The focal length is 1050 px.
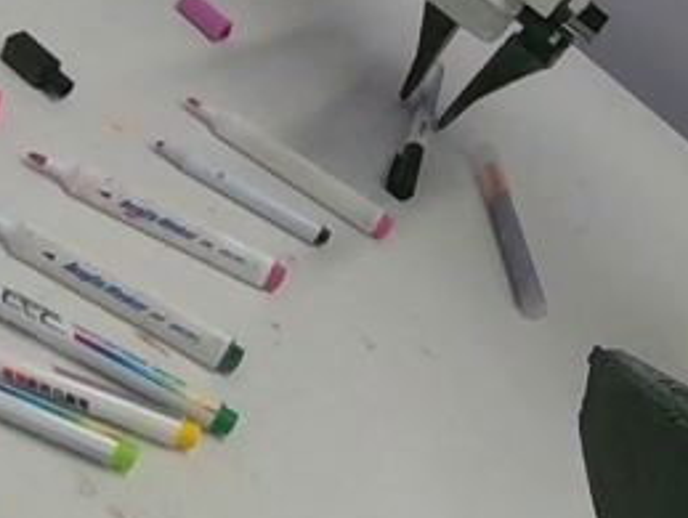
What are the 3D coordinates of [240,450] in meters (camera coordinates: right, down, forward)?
(-0.036, 0.066, 0.361)

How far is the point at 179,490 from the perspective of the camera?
0.337 m

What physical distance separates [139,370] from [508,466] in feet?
0.522

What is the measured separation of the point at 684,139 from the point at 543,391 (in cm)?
33.7

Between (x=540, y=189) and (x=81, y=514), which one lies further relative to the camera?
(x=540, y=189)

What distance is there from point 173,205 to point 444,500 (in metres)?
0.161

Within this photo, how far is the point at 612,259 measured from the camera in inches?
22.62

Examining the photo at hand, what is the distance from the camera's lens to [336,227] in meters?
0.477

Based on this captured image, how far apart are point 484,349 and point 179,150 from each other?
0.161m

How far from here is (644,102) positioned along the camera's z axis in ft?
2.591

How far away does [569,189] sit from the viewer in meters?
0.607

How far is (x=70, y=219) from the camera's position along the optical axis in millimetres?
397

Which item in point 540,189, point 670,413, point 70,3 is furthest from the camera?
point 540,189

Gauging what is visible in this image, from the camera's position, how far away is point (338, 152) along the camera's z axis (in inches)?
20.44

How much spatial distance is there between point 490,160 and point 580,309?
0.342 feet

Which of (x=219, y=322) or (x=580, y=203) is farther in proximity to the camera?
(x=580, y=203)

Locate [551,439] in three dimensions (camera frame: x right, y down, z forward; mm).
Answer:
(87, 76, 447)

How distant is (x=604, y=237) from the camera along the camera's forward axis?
0.588 meters

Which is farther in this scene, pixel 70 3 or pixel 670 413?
pixel 70 3

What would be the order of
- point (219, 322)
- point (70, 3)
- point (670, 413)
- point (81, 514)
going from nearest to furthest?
point (670, 413)
point (81, 514)
point (219, 322)
point (70, 3)

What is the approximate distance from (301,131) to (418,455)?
0.612 ft

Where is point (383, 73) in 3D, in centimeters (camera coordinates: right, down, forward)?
(2.2, -10.6, 59.8)

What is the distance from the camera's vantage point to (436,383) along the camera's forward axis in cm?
43.6
